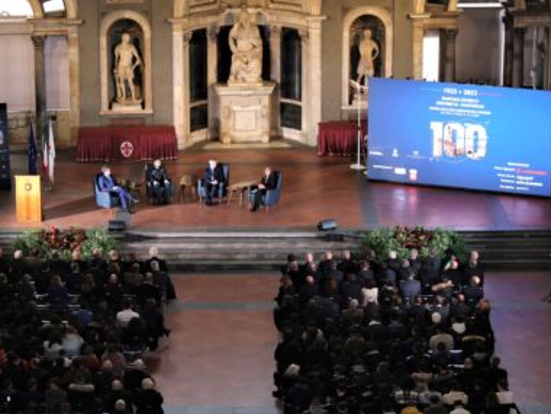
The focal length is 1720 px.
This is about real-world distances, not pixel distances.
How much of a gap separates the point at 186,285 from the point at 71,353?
8208 millimetres

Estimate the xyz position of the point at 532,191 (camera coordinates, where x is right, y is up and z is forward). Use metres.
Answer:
(6.21, 0.39, 41.57)

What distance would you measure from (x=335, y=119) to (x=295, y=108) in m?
1.72

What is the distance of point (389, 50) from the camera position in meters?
47.9

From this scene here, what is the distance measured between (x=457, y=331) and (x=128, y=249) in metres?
10.7

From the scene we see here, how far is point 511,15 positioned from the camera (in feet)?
164

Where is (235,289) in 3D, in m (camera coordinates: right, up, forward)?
(-0.84, -1.74, 36.16)

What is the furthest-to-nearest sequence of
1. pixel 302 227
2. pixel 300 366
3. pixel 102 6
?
pixel 102 6 > pixel 302 227 > pixel 300 366

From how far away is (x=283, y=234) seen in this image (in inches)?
1512

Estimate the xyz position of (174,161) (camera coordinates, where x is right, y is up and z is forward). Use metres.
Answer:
(-2.75, 1.23, 46.83)

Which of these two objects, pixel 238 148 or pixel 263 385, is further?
pixel 238 148

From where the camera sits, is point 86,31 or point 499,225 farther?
point 86,31

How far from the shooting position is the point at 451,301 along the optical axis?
31.0 m

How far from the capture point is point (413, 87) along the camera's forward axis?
42700mm

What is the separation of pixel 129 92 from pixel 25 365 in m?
21.7

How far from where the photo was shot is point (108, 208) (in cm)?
4063

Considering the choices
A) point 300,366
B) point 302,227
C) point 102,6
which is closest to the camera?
point 300,366

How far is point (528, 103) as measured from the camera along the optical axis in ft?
134

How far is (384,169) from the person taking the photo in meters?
43.6

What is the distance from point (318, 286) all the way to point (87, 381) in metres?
6.75

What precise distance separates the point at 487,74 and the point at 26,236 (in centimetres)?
2183

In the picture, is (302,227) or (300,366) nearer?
(300,366)

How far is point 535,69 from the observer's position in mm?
50259
